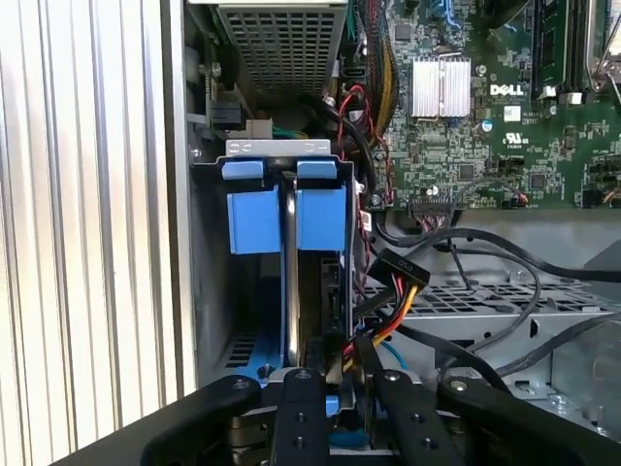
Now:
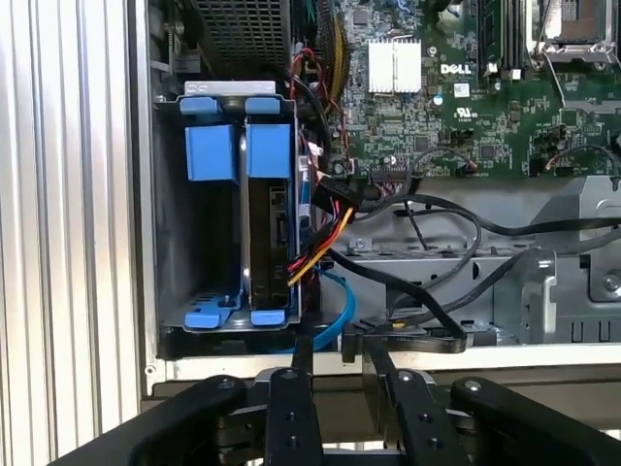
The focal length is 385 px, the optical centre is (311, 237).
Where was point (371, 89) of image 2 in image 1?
[414, 114]
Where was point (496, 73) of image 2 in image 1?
[553, 97]
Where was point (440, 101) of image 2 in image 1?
[489, 127]
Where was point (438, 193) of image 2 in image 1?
[481, 225]
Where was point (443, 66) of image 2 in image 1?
[493, 87]
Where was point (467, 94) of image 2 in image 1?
[518, 118]
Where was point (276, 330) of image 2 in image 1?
hidden
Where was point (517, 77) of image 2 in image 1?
[577, 101]
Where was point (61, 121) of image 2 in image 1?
[76, 144]
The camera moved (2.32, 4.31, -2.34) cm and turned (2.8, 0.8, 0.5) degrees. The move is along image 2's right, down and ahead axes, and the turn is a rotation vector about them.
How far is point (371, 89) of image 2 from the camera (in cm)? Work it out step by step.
Same point in image 1: (414, 114)
Lens distortion: small
Corrected for the turn = (414, 114) rotated by (-2.8, -0.8, -0.5) degrees = (406, 134)
Parallax in y = 134 - 89 = 45 px
Pixels from centre = 134 - 237 = -103 px
Depth = (focal length * move down - pixels from centre * move ahead) / parallax = (385 * 4.31 - (-103) * (-2.34)) / 45 = (1659.35 - 241.02) / 45 = 1418.33 / 45 = 31.5 cm
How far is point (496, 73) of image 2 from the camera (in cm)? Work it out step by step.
Same point in image 1: (553, 97)
Lens distortion: small
Corrected for the turn = (553, 97) rotated by (-2.8, -0.8, -0.5) degrees = (541, 117)
Parallax in x = 541 - 496 = 45 px
Pixels from centre = 541 - 311 = 230 px
Depth = (focal length * move right - pixels from centre * move ahead) / parallax = (385 * 2.32 - 230 * (-2.34)) / 45 = (893.2 - (-538.2)) / 45 = 1431.4 / 45 = 31.8 cm
